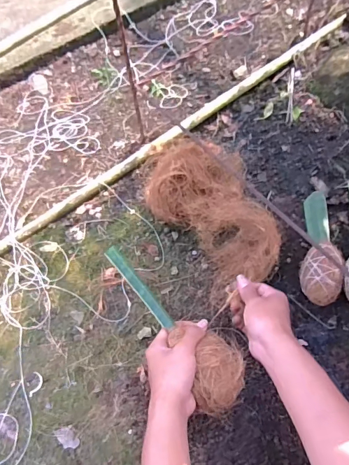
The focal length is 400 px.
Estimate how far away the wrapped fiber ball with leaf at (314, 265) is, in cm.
70.7
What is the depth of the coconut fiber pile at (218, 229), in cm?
68.8
